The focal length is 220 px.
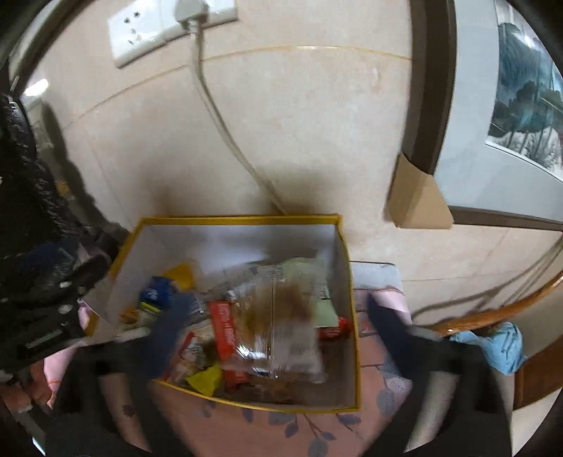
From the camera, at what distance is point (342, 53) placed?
151 mm

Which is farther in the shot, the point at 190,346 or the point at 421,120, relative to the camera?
the point at 190,346

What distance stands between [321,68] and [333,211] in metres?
0.19

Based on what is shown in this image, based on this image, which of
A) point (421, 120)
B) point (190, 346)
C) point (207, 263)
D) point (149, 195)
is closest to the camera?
point (421, 120)

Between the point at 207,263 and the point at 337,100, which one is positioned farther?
the point at 207,263

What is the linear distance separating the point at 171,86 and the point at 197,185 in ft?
0.48

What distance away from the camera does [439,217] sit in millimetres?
208

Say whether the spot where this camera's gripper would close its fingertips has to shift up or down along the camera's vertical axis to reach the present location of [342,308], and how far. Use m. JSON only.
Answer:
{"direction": "down", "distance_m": 0.051}

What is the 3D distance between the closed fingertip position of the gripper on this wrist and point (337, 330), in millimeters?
109

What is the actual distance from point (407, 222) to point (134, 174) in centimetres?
40.3

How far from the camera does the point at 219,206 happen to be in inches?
12.51

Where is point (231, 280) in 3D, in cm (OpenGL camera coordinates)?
(-7.5, -7.9, -32.9)

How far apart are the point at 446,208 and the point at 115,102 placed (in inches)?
17.80

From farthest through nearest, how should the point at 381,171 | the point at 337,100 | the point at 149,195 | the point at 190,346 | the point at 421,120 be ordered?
the point at 149,195 → the point at 381,171 → the point at 190,346 → the point at 337,100 → the point at 421,120

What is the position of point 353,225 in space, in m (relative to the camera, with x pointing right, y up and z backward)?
(0.111, 0.007, -0.312)

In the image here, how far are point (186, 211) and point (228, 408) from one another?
1.013 ft

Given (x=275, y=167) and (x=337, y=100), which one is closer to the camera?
(x=337, y=100)

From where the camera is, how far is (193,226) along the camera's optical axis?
0.32 meters

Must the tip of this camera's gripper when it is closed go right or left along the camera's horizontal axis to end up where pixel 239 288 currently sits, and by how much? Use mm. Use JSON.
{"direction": "left", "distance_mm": 54}

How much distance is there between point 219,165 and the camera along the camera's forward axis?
10.42 inches

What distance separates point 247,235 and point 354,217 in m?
0.16

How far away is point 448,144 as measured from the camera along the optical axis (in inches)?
6.41

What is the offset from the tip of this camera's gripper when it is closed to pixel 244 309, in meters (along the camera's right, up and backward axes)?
(-0.043, -0.058, -0.116)

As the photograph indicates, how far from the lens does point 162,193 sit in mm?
311

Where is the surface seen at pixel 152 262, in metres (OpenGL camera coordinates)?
(-0.226, -0.058, -0.338)

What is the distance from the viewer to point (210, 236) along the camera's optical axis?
32.4 centimetres

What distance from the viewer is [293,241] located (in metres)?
0.31
